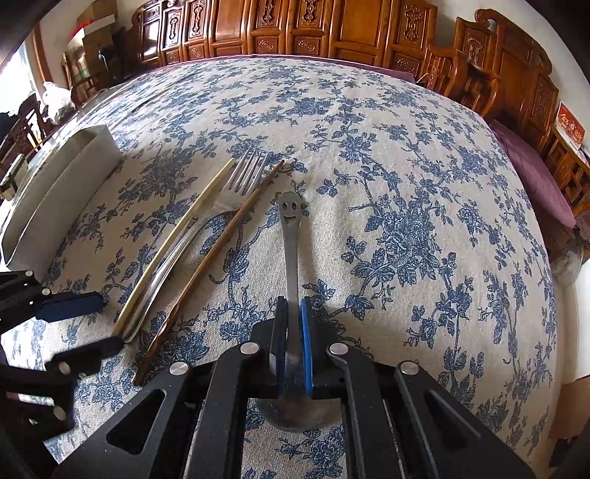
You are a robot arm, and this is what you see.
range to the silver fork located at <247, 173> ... 0.184 m.
